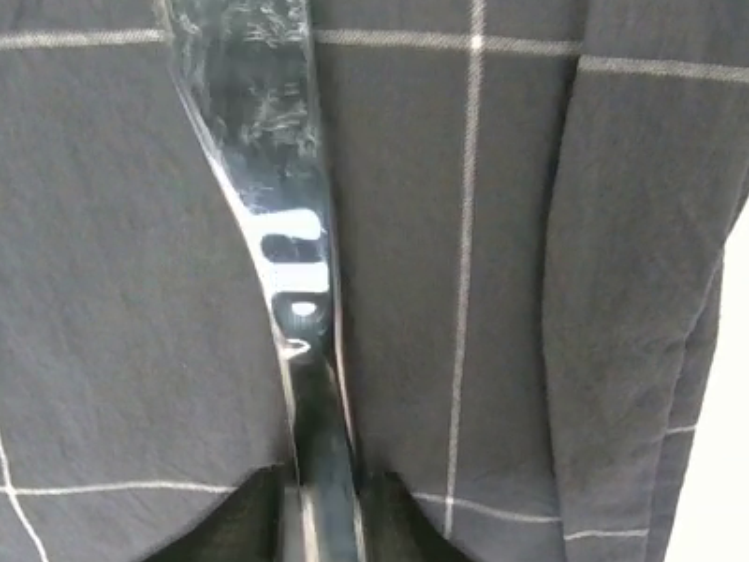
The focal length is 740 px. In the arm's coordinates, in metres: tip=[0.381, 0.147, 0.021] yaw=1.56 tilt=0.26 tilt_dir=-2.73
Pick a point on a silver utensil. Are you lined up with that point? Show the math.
Silver utensil: pixel (234, 2)
Spot straight below the gripper: (324, 486)
Gap right in the image ≈ -0.008 m
Gap up in the image ≈ 0.089 m
Image right, in the arm's axes = (cos(yaw), sin(yaw)) = (cos(1.56), sin(1.56)) = (0.011, 1.000)
Image up, in the arm's axes = (-sin(yaw), cos(yaw)) = (-1.000, 0.011)
Move = gap right * image right + gap up * image up = -0.008 * (0.011, 1.000) + 0.089 * (-1.000, 0.011) = (-0.089, -0.007) m
Target = tip + move = (0.381, 0.147) + (-0.089, -0.007) = (0.292, 0.140) m
Distance to move = sqrt((-0.089)^2 + (-0.007)^2) = 0.089 m
Lined up (within 0.02 m)? 0.089 >= 0.02, so no
